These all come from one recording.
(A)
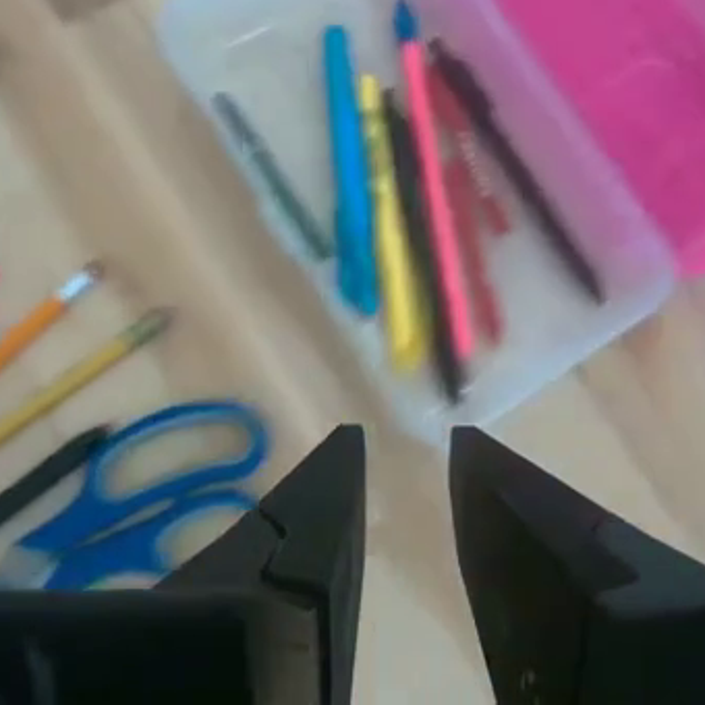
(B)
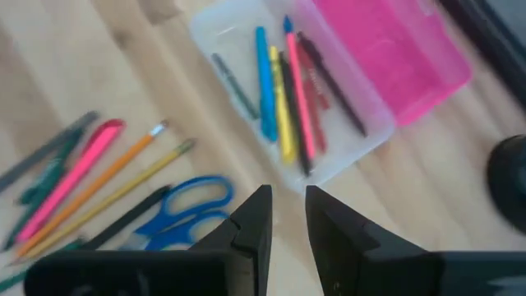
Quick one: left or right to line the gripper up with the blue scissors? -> left
